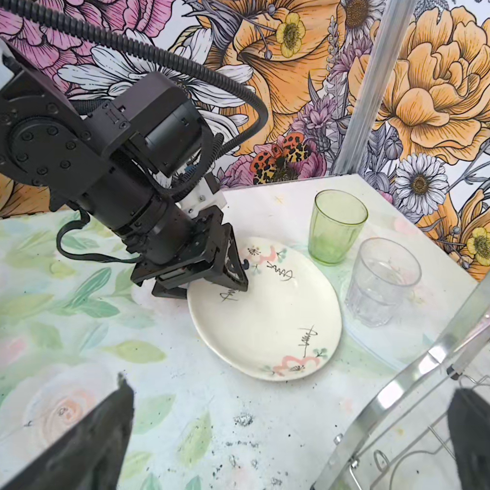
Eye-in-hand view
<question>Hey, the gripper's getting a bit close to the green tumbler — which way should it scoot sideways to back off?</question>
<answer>Left</answer>
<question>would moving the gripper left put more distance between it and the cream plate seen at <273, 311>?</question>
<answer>No</answer>
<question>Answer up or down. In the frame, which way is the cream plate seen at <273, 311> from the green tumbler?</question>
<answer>Down</answer>
